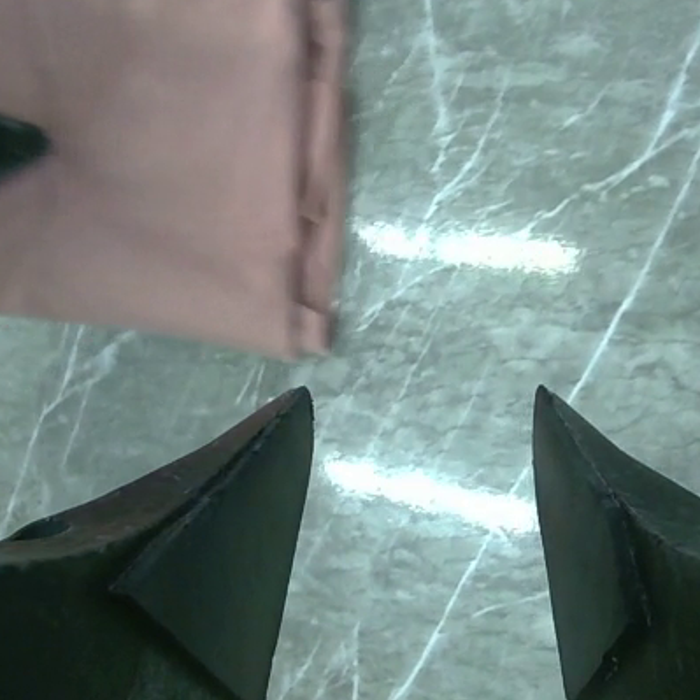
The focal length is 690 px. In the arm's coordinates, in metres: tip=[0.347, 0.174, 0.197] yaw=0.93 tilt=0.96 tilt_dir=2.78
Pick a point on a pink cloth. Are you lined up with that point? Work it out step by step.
Pink cloth: at (162, 35)
Going straight down, the gripper lands at: (582, 372)
Gap right in the picture ≈ -0.201 m
Gap up in the picture ≈ 0.169 m
Picture right, in the arm's axes = (cos(yaw), sin(yaw)) = (cos(0.93), sin(0.93)) = (0.598, 0.802)
Picture up, in the arm's axes = (-sin(yaw), cos(yaw)) = (-0.802, 0.598)
Move = gap right × picture right + gap up × picture up = -0.201 × (0.598, 0.802) + 0.169 × (-0.802, 0.598) = (-0.256, -0.060) m
Goal = tip + move = (0.347, 0.174) + (-0.256, -0.060) = (0.091, 0.114) m
Distance to move = √((-0.256)² + (-0.060)²) = 0.263 m
Lined up (within 0.02 m)? 0.263 ≥ 0.02, so no
